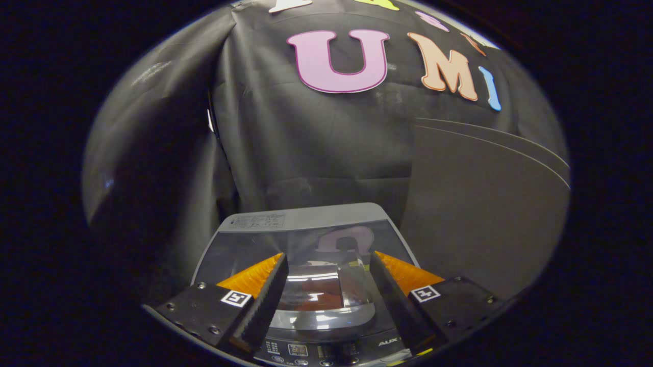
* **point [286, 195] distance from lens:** 488 millimeters
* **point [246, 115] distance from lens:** 364 millimeters
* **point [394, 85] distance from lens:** 346 millimeters
